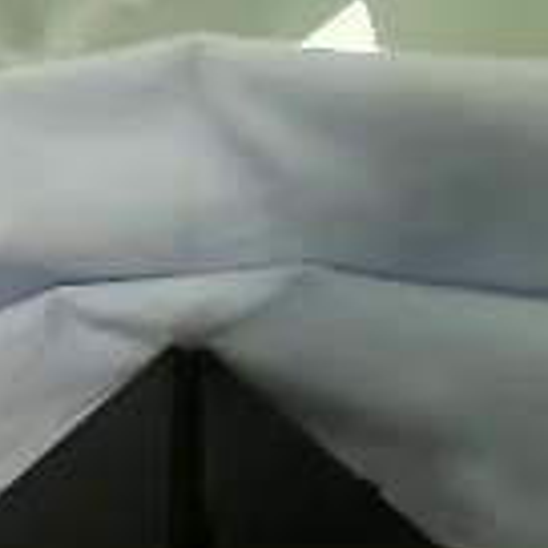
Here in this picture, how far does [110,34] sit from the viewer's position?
0.200 meters

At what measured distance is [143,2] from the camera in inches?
7.97

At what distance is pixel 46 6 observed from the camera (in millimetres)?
188

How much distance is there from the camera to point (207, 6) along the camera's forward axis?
0.214 meters
